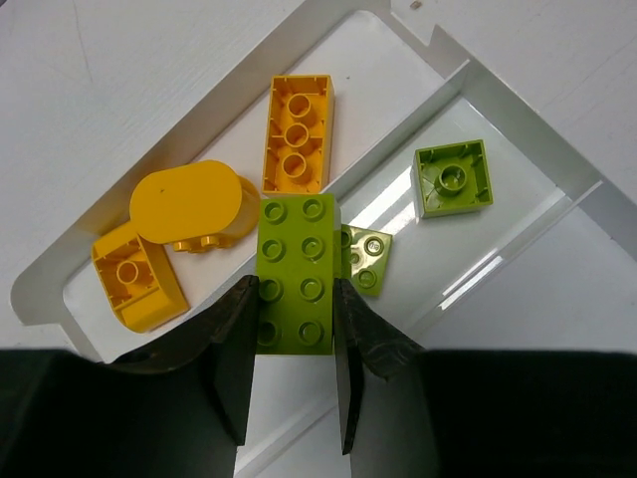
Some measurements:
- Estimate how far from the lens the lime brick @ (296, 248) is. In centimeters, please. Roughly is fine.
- approximately 15cm
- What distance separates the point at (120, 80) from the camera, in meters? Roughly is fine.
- approximately 0.25m
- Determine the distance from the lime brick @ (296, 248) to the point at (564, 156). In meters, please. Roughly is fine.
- approximately 0.13m
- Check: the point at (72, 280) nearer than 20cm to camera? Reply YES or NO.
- NO
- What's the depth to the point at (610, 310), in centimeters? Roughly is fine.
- approximately 19cm
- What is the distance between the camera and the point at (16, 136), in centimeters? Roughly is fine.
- approximately 27cm
